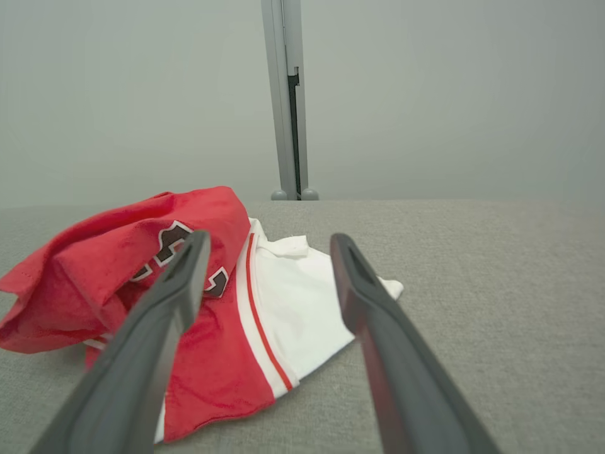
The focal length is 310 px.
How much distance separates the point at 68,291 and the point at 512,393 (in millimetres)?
262

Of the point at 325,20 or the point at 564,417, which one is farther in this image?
the point at 325,20

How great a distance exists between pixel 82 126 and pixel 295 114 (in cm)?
50.9

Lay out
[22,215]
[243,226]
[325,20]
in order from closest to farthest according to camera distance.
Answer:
[243,226] < [22,215] < [325,20]

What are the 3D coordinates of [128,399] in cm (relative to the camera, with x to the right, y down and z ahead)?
(-3.2, 3.2, 5.3)

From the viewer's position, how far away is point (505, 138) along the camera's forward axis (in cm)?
60.9

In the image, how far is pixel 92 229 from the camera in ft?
0.633

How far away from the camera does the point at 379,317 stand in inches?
2.97

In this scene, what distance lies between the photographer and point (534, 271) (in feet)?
0.884

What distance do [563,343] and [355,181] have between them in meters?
0.515

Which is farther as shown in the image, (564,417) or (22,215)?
(22,215)

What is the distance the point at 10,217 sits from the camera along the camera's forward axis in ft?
1.417

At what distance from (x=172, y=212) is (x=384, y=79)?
1.605 ft

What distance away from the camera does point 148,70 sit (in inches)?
23.58

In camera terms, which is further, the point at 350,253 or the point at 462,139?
the point at 462,139

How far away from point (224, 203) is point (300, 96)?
0.425 m

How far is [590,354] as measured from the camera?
0.662ft

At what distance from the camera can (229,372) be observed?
0.188 metres

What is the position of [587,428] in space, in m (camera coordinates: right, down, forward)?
(0.150, 0.106, 0.166)

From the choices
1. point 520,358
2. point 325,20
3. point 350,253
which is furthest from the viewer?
point 325,20

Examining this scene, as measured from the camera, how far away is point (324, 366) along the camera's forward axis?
0.199 meters

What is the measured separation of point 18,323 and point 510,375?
0.290 meters

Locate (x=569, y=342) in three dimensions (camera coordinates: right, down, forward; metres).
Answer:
(0.174, 0.075, 0.210)
